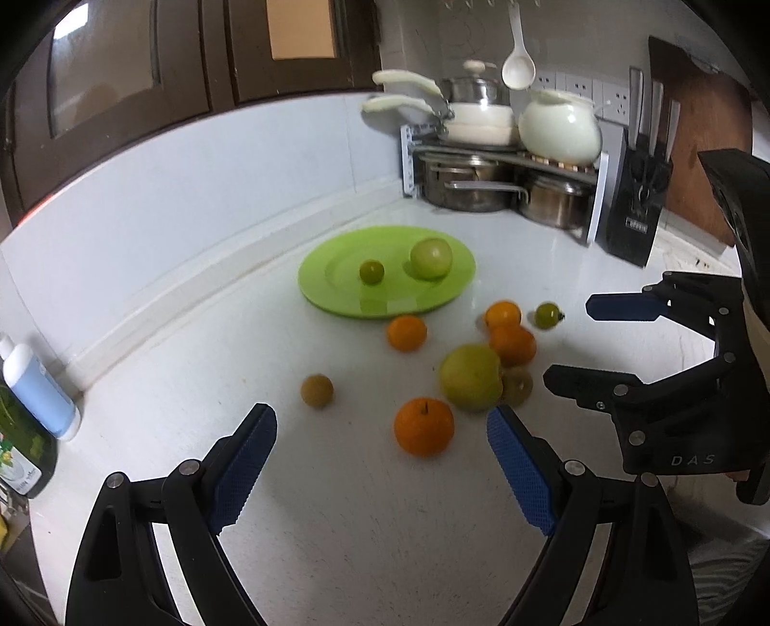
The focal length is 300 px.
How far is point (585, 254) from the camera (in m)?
0.395
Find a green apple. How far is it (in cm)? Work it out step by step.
Position in the image: (431, 255)
Opposite edges: (410, 258), (452, 258)
Span in pixels = 452 − 410 = 42 px
Physical span ≈ 4.9 cm
Depth = focal length × physical span ÷ span in pixels = 300 × 4.9 ÷ 42 = 35.0 cm
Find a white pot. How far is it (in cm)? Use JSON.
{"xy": [557, 124], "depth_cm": 31.9}
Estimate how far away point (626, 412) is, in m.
0.084
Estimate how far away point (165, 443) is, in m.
0.201
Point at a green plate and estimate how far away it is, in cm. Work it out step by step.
Position in the image: (330, 281)
Opposite edges: (299, 271), (474, 271)
Span in pixels = 474 − 299 = 175 px
Physical span ≈ 21.5 cm
Depth = focal length × physical span ÷ span in pixels = 300 × 21.5 ÷ 175 = 36.9 cm
